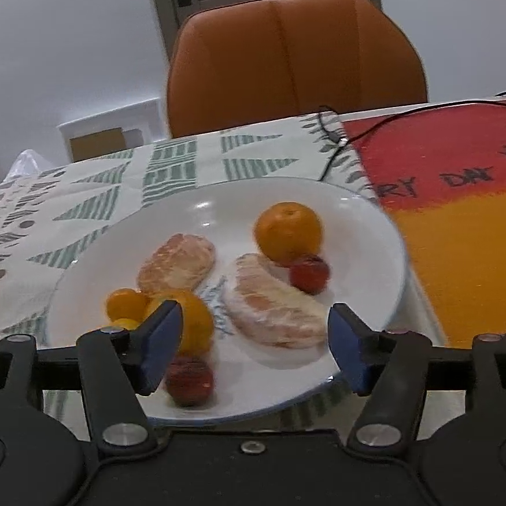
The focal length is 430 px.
For someone standing behind the camera and facing the same way, is the yellow fruit at 197,317 to their left or right of the red fruit at 309,273?
left
If this photo were flipped left-to-right, would the yellow fruit at 197,317 appear to the right or left of the red fruit at 309,273?
right
